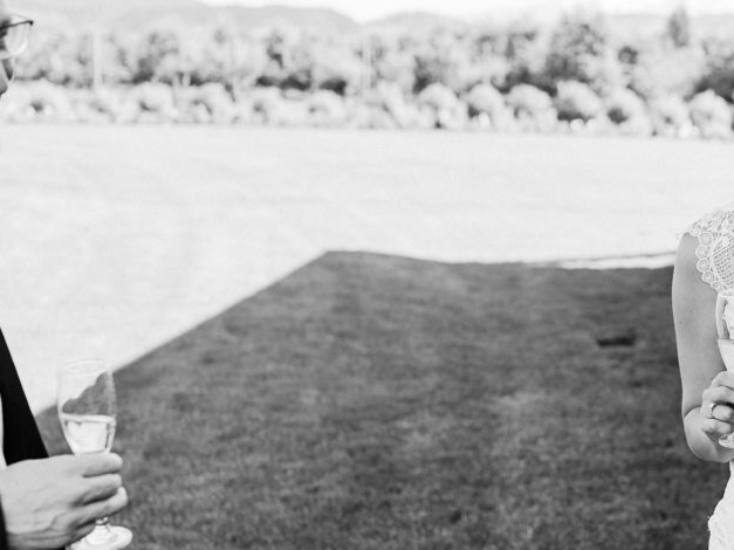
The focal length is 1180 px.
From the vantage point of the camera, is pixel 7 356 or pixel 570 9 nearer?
pixel 7 356

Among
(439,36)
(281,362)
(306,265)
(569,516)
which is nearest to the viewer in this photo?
(569,516)

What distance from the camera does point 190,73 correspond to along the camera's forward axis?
38.0 meters

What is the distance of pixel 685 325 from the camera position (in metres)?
2.54

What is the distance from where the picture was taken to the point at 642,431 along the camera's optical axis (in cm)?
681

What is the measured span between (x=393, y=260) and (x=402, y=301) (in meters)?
2.52

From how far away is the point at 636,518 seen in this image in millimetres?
5456

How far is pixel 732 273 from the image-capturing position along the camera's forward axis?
8.06 feet

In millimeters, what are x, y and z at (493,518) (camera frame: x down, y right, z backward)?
(1173, 610, -5688)

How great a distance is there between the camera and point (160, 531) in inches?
225

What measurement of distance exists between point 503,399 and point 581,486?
1936 millimetres

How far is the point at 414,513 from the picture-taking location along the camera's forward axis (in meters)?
5.82

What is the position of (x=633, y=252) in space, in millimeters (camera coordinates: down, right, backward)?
(-277, 3280, -14274)

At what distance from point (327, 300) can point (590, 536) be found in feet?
21.4

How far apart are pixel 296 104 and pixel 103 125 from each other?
18.2 ft

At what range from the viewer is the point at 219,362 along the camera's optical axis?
925cm

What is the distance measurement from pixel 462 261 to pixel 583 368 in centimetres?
563

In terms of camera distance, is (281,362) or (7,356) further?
(281,362)

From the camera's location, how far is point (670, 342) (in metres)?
8.94

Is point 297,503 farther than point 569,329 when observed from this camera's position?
No

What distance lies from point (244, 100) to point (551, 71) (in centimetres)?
942

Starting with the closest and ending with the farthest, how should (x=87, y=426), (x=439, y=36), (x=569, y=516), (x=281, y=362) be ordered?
1. (x=87, y=426)
2. (x=569, y=516)
3. (x=281, y=362)
4. (x=439, y=36)

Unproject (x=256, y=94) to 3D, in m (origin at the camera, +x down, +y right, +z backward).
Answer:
(-5.27, -3.17, -34.73)
